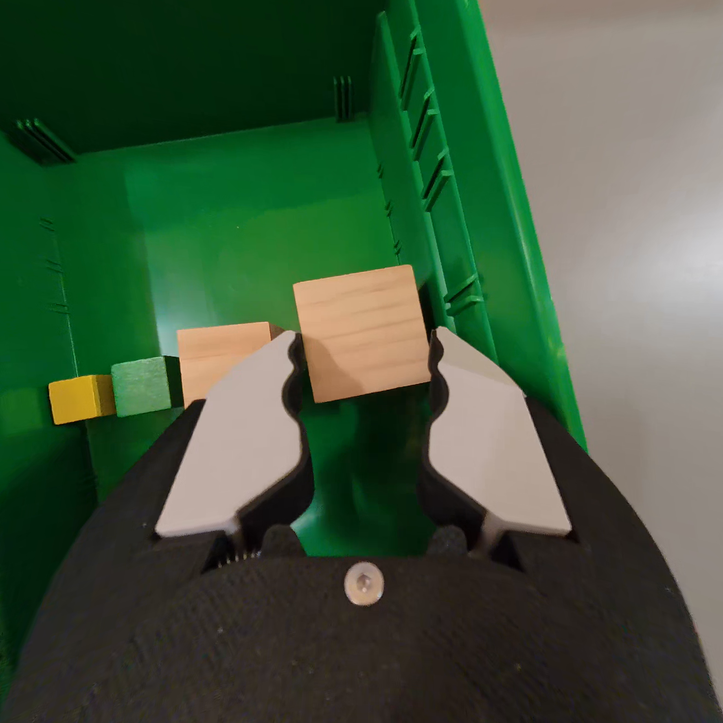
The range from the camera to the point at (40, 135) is 17 centimeters.
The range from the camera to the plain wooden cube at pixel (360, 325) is 13 centimeters.
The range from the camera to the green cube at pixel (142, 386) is 15 centimeters.
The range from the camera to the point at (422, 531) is 18 centimeters.
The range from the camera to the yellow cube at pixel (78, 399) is 16 centimeters.
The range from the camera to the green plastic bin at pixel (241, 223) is 19 centimeters.
